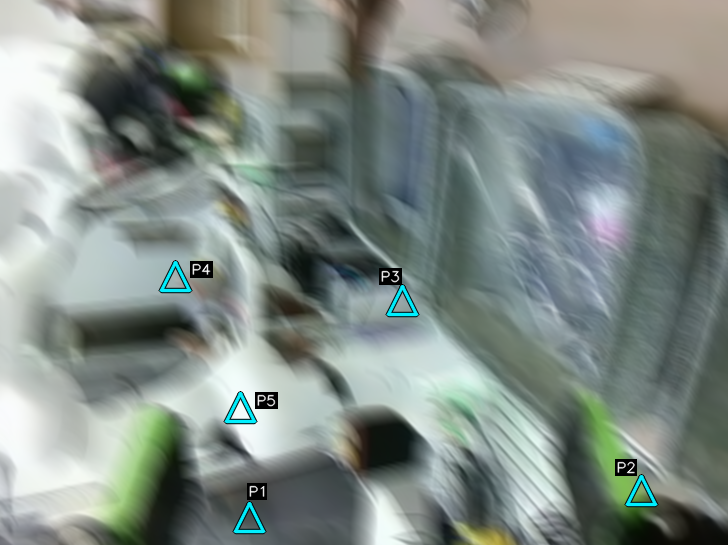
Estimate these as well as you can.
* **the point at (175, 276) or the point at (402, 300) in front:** the point at (402, 300)
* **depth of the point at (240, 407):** 0.98 meters
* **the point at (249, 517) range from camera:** 4.15 meters
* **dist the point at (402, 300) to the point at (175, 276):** 3.87 meters
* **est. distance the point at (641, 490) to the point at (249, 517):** 4.39 meters
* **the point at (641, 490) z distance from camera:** 0.11 meters
